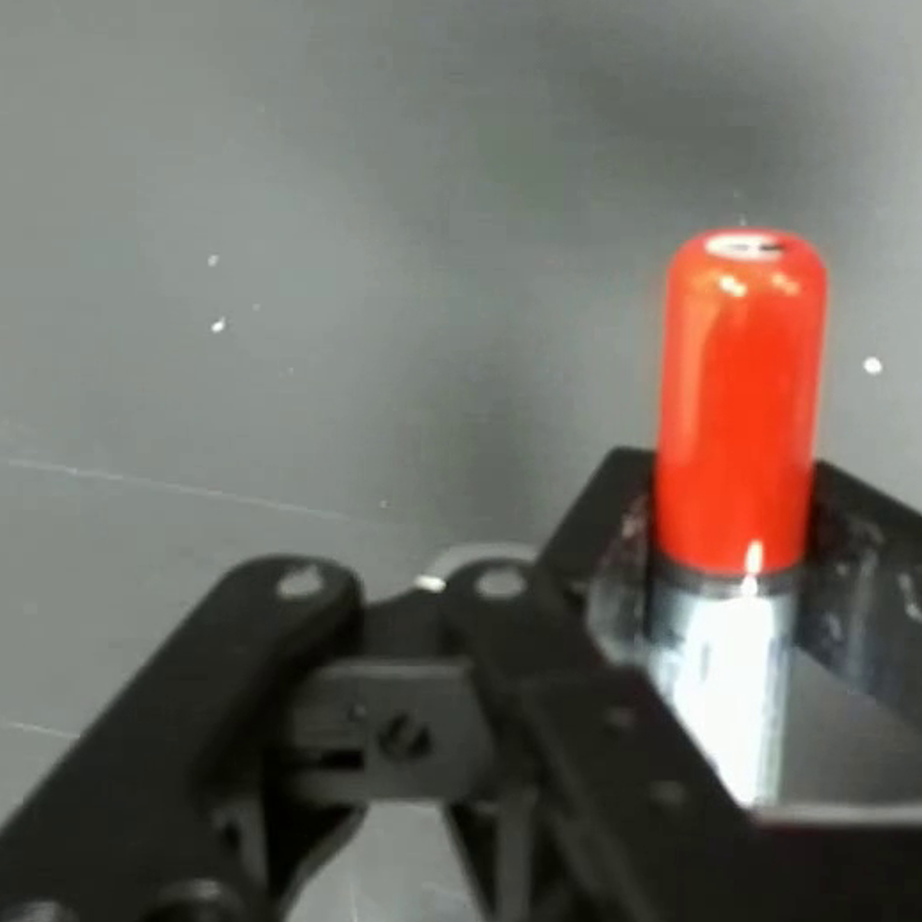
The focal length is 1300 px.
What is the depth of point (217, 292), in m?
0.247
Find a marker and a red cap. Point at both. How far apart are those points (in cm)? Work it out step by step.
Marker: at (734, 462), depth ≈ 14.5 cm
Red cap: at (741, 272), depth ≈ 14.0 cm
Offset in the image plane ≈ 2.1 cm
Depth offset = 14.5 − 14.0 = 0.5 cm
Straight-line distance = √(offset in the image plane² + depth offset²) = √(2.1² + 0.5²) = 2.2 cm
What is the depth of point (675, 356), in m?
0.146
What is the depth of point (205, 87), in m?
0.233
